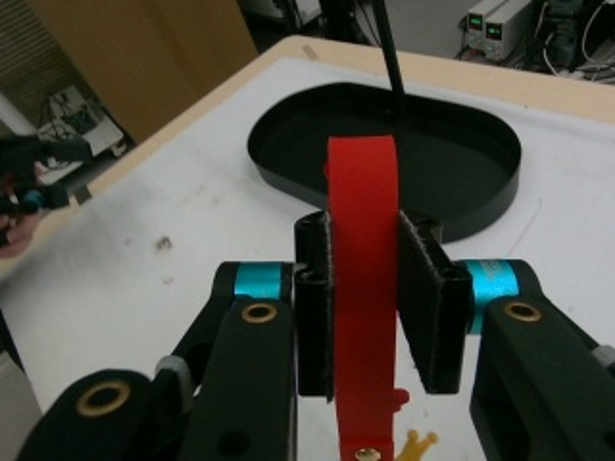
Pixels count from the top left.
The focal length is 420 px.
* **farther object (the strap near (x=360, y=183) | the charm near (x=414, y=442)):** the charm
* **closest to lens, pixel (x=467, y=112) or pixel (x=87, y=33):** pixel (x=467, y=112)
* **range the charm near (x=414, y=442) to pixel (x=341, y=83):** 38.7 centimetres
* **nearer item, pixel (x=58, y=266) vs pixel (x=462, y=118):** pixel (x=462, y=118)
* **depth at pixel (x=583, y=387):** 5.1 centimetres
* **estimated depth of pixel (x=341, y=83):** 49.0 centimetres
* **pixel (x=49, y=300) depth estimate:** 44.8 centimetres
